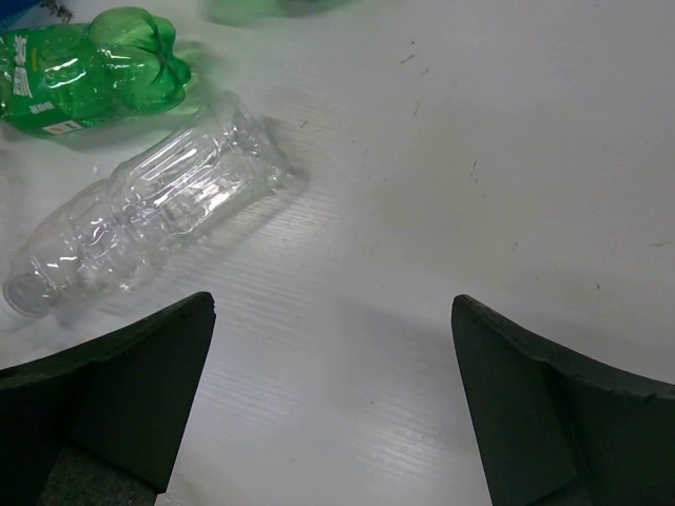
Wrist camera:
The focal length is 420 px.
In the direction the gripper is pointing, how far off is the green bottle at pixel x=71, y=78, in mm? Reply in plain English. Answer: 152 millimetres more.
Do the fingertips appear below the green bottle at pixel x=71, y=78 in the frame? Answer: Yes.
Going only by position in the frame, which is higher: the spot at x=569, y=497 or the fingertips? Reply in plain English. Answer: In the frame, the fingertips appear higher than the spot at x=569, y=497.
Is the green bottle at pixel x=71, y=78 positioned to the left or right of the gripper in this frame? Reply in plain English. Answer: Left for the green bottle at pixel x=71, y=78.
